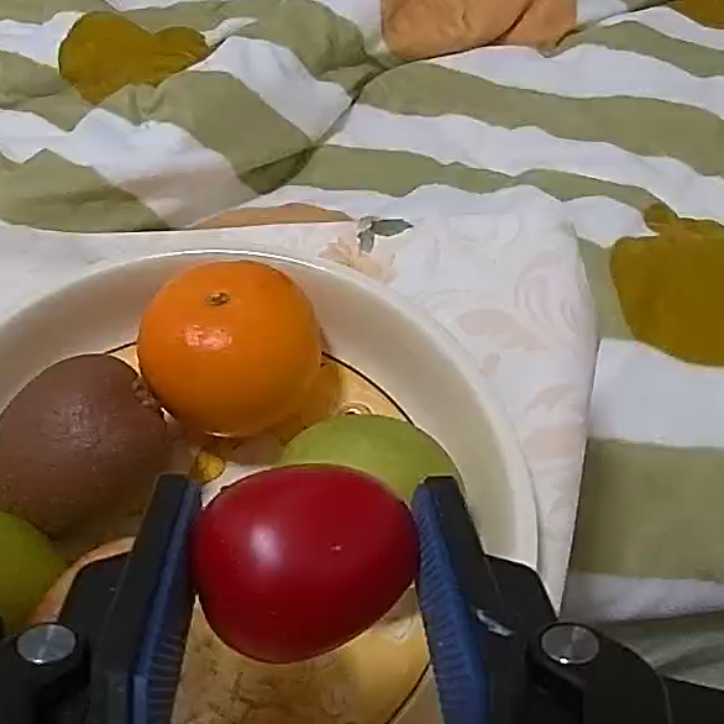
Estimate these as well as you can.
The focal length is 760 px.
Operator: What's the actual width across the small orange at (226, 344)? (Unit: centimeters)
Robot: 5.4 centimeters
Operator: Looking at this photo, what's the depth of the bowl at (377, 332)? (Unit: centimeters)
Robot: 24.6 centimeters
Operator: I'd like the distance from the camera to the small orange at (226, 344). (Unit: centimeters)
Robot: 22.0 centimeters
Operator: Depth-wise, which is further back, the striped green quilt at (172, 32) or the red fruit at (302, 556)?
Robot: the striped green quilt
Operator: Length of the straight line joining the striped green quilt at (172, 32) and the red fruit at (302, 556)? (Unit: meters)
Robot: 0.710 meters
